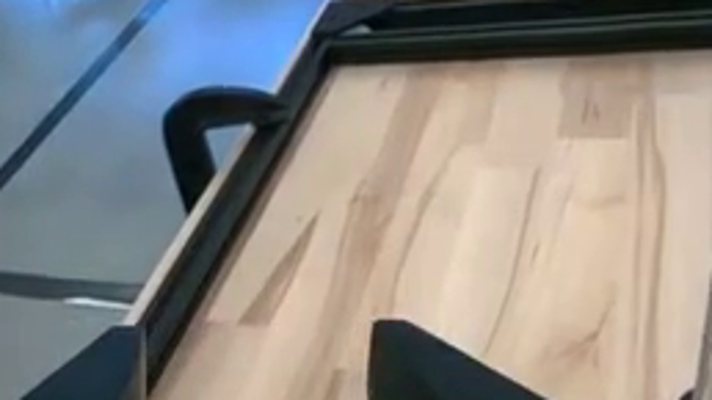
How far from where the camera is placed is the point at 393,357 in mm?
99

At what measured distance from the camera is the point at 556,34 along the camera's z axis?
2.287 feet

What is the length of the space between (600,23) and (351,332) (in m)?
0.334

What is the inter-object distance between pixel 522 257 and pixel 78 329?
1.521 m

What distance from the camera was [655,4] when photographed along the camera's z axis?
2.335 ft

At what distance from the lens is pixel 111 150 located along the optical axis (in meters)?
2.452

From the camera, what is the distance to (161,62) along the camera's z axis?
2.852 metres

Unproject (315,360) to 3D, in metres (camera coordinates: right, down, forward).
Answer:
(-0.023, 0.087, 0.487)

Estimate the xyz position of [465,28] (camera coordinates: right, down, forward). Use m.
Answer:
(0.081, -0.134, 0.732)

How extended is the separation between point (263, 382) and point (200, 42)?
255.0 cm

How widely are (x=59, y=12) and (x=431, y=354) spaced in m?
3.585

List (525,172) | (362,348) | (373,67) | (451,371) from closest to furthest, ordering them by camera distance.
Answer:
(451,371) < (362,348) < (525,172) < (373,67)

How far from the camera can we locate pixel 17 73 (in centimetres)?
301.4

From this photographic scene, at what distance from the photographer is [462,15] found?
755 millimetres

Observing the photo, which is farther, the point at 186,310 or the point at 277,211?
the point at 277,211

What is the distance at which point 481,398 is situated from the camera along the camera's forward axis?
8.5cm

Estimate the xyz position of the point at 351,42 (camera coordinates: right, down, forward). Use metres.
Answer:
(-0.007, -0.129, 0.747)

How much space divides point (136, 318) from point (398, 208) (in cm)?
18.0

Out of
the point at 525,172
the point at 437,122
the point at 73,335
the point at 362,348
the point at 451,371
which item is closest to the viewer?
the point at 451,371

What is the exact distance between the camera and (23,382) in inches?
69.11

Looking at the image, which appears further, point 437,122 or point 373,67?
point 373,67

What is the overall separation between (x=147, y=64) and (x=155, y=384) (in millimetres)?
2492

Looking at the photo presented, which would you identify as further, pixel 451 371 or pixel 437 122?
pixel 437 122
